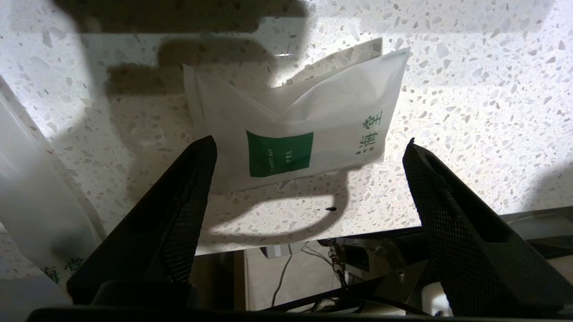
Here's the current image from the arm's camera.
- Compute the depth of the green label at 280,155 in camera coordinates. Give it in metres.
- 0.131 metres or so.
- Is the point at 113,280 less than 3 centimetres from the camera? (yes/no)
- No.
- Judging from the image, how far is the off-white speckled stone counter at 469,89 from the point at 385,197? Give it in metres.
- Roughly 0.074 metres.
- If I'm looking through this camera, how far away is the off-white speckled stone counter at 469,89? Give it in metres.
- Roughly 0.146 metres from the viewpoint.
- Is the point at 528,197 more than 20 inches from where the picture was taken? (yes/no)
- No.
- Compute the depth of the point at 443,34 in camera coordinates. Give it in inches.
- Somewhere near 5.1 inches.
